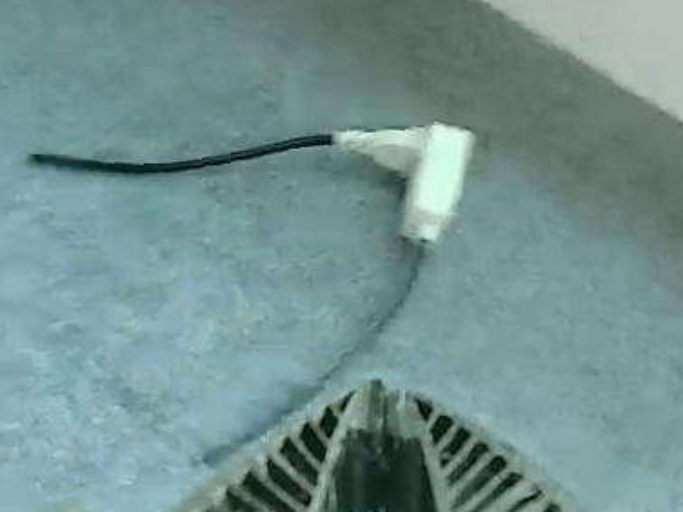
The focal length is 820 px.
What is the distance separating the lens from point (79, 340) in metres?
0.311

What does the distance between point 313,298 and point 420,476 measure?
228 millimetres

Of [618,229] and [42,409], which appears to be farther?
[618,229]

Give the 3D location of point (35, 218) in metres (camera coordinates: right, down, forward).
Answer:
(-0.115, -0.014, 0.332)

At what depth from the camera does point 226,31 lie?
0.394 meters

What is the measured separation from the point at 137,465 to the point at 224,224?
0.101 m

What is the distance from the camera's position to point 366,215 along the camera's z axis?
356mm

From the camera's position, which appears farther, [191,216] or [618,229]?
[618,229]

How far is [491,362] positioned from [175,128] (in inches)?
6.58

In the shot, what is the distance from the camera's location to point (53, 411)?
0.974 feet

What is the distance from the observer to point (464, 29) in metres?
0.422

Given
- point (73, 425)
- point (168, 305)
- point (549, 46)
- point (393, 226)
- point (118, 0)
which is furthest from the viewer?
point (549, 46)

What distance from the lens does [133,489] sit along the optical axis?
28.8 cm

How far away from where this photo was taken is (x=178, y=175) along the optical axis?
1.153ft

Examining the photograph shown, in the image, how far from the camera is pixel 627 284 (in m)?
0.361

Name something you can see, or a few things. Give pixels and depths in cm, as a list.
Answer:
- socket (424, 167): 33.0 cm

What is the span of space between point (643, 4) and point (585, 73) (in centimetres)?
4.6

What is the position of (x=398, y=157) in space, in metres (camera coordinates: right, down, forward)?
(0.024, -0.042, 0.350)
